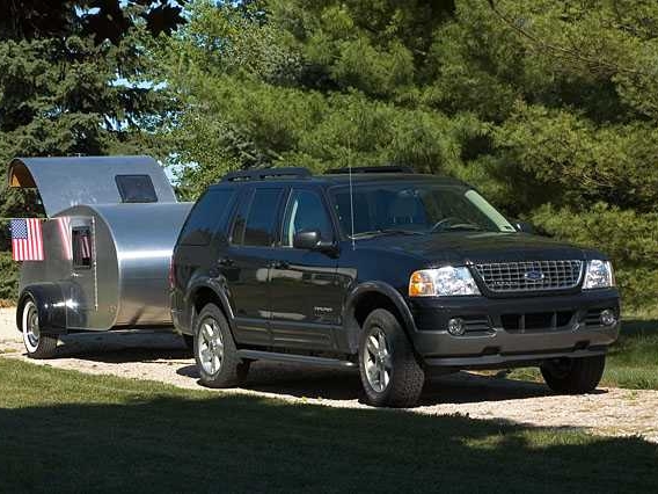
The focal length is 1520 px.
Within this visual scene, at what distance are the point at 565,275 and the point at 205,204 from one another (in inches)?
173

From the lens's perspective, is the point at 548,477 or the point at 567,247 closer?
the point at 548,477

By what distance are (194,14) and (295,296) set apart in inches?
1997

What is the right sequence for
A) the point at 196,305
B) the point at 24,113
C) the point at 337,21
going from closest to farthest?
the point at 196,305
the point at 337,21
the point at 24,113

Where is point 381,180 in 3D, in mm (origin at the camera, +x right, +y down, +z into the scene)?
(470, -594, 13544)

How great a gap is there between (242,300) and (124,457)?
5373mm

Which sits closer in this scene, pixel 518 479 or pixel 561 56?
pixel 518 479

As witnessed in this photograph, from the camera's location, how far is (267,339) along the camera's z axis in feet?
45.6

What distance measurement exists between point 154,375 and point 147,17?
27.0 ft

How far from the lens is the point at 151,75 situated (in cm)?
4125

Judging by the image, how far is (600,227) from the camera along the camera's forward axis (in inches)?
809

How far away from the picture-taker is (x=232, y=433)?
1016cm

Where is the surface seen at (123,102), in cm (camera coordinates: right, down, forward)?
(-531, -373, 3929)

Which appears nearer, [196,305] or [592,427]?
[592,427]

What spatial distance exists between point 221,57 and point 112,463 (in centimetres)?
5011

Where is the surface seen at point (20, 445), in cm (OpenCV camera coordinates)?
(-194, 125, 954)

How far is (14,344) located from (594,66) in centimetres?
892

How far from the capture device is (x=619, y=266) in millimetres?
20349

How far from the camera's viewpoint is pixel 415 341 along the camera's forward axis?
11.9 m

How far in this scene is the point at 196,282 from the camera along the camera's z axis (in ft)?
48.8

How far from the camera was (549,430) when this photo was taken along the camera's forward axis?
10.2 meters

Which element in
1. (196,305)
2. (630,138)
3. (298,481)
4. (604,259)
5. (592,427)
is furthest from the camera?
(630,138)

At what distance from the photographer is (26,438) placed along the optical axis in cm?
997
